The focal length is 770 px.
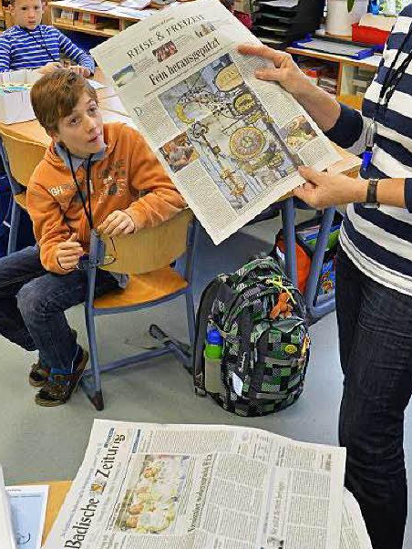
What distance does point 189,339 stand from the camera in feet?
9.69

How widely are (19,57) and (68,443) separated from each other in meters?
2.32

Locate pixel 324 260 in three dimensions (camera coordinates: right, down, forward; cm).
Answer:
(48, -6, 314)

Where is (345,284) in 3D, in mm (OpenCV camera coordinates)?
(279, 21, 1535)

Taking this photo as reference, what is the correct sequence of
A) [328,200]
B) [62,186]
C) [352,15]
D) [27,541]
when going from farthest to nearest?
[352,15] > [62,186] > [328,200] > [27,541]

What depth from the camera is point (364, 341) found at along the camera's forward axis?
1.46 metres

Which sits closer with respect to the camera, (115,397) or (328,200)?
(328,200)

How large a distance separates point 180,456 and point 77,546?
214mm

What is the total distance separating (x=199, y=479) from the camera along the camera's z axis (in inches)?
45.8

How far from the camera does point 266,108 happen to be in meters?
1.46

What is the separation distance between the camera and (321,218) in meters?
3.18

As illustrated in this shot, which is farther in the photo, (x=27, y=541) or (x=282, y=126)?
(x=282, y=126)

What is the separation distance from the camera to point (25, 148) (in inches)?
109

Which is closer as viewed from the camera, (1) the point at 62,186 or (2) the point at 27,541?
(2) the point at 27,541

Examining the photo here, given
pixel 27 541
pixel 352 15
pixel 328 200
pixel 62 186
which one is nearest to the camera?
pixel 27 541

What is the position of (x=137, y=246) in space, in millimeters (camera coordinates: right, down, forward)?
(-204, -82, 2295)

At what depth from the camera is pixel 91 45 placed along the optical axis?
5.52 metres

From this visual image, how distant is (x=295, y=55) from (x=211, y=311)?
7.42ft

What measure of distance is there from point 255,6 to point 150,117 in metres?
3.17

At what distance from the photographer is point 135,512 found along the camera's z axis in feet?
3.70

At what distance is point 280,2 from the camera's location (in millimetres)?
4344

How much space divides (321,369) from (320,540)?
1769mm

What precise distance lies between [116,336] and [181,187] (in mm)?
1651
